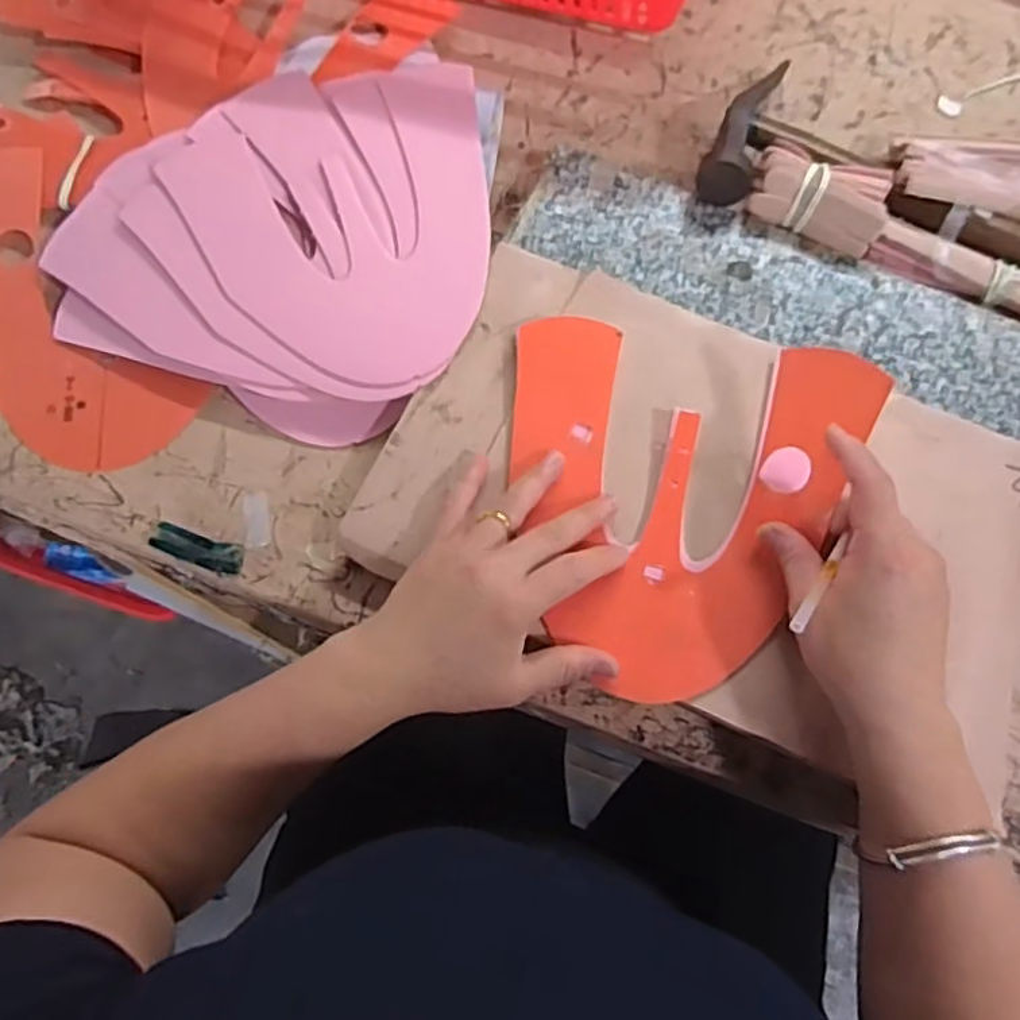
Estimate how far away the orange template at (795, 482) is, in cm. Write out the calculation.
Edge pixels: (614, 326), (614, 696)
Physical size ≈ 19.5 cm
Size in the image = 696 − 326 = 370 px
Focal length ≈ 780 px
Distance from the camera = focal length × physical size / size in the image = 780 × 19.5 / 370 = 41.1 cm
